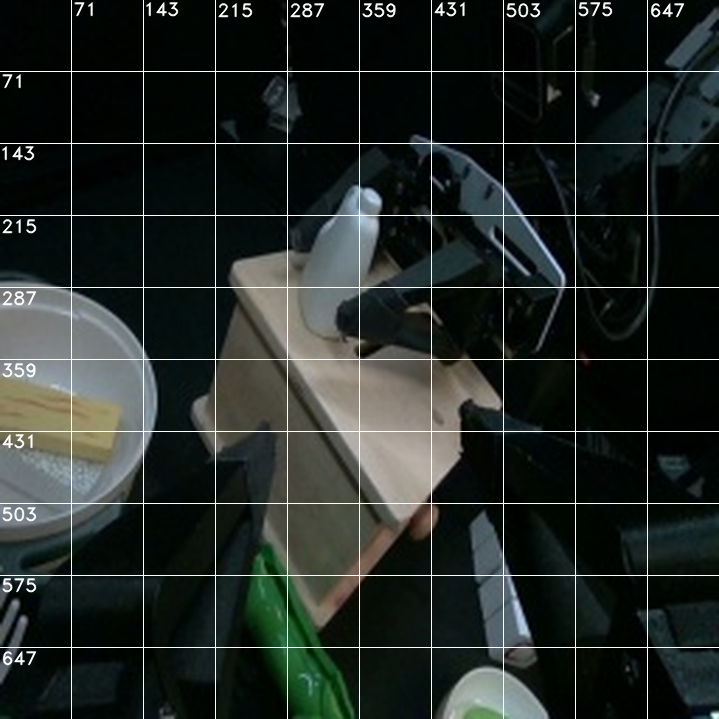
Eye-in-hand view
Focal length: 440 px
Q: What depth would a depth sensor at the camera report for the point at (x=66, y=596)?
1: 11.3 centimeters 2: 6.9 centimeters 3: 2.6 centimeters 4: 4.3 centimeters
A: 2: 6.9 centimeters
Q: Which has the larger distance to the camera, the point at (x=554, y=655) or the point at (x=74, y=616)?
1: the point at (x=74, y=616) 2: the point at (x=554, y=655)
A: 2: the point at (x=554, y=655)
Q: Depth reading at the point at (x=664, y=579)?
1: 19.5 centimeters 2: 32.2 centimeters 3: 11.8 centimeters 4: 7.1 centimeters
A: 4: 7.1 centimeters
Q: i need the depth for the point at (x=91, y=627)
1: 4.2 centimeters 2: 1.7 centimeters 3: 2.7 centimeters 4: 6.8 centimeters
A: 4: 6.8 centimeters
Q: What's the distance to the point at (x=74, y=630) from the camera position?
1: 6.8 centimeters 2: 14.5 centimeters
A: 1: 6.8 centimeters
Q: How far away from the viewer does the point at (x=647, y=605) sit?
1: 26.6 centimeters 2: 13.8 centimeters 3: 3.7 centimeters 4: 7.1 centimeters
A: 4: 7.1 centimeters
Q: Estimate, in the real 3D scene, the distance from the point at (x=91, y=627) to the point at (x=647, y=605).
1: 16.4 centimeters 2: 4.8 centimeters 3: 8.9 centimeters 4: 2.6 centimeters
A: 3: 8.9 centimeters
